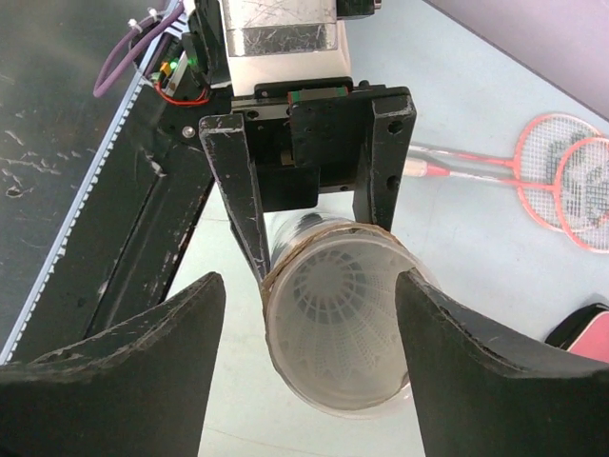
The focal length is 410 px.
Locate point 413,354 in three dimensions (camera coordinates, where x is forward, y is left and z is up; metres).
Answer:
(0.123, -0.033, -0.038)

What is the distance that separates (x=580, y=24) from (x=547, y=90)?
0.356ft

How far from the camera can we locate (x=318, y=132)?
0.700 feet

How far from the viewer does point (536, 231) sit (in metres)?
0.667

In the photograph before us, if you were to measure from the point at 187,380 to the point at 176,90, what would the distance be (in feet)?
1.529

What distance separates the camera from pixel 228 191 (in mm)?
212

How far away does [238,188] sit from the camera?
21.2 cm

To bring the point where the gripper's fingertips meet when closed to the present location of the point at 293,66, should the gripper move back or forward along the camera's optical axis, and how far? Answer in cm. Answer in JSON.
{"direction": "forward", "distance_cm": 4.3}

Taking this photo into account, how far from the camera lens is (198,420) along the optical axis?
11.6cm

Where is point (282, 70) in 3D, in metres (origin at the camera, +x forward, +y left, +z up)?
(0.194, 0.011, 0.075)

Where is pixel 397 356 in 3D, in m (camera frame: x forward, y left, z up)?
(0.158, -0.036, -0.050)

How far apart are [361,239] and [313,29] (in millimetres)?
83

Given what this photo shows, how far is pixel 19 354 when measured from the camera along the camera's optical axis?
443 mm

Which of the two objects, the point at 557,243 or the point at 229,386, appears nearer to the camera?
the point at 229,386

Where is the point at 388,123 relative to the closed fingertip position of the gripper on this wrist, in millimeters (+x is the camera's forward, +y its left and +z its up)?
(46, -39, 68)

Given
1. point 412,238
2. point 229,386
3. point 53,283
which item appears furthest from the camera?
point 412,238

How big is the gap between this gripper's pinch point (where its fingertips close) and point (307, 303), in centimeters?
3.2

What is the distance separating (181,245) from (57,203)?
143mm

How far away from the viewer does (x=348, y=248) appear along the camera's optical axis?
0.165 m

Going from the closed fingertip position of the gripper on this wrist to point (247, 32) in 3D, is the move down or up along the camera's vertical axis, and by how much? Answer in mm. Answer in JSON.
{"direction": "up", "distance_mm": 94}

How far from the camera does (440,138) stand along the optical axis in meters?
0.618

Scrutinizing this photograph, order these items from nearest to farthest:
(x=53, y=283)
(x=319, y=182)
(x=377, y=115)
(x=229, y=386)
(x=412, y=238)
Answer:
(x=377, y=115), (x=319, y=182), (x=53, y=283), (x=229, y=386), (x=412, y=238)

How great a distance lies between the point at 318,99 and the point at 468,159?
1.651 feet

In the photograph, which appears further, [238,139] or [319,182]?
[319,182]

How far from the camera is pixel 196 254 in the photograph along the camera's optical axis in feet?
1.669

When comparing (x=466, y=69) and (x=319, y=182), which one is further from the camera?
(x=466, y=69)

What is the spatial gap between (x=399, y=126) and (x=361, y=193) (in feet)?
0.170
